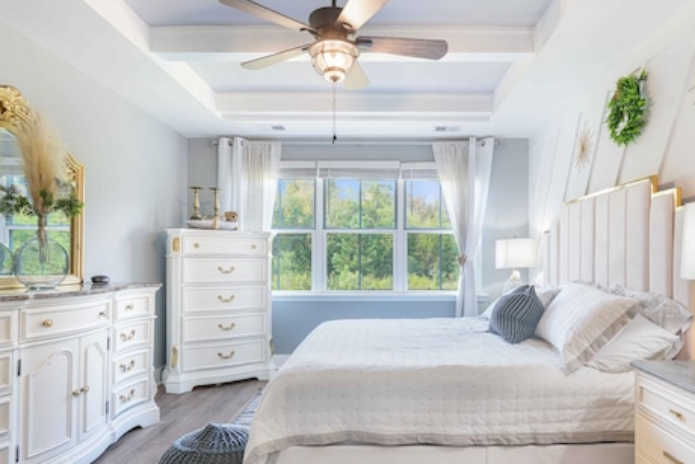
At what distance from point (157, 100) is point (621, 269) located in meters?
3.65

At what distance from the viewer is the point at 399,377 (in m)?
2.00

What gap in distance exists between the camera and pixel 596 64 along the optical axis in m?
2.87

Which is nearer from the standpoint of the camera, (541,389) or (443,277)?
(541,389)

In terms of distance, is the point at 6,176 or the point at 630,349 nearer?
the point at 630,349

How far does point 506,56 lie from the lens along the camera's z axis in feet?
9.44

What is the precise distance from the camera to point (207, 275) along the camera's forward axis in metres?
4.17

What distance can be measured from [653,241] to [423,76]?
7.04 feet

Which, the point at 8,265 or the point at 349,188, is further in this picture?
the point at 349,188

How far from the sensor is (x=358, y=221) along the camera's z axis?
493cm

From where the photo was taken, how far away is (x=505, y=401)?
1.94 m

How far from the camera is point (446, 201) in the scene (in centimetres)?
467

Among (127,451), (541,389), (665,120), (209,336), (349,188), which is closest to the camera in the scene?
(541,389)

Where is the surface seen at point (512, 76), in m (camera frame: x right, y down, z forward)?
(1.24, -1.15, 3.37)

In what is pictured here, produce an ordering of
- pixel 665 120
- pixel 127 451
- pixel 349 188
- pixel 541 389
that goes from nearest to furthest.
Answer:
1. pixel 541 389
2. pixel 665 120
3. pixel 127 451
4. pixel 349 188

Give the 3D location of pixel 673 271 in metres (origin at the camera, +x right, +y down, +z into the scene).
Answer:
(1.60, 0.19, 2.08)

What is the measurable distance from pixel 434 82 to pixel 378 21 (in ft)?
3.50

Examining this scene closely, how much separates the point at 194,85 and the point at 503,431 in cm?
336

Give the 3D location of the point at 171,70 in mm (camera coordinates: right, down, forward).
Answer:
(-1219, -1122, 3394)

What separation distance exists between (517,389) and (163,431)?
7.89 feet

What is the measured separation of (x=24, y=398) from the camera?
2.24m

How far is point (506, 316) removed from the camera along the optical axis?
8.57 feet

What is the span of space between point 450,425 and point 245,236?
289 centimetres
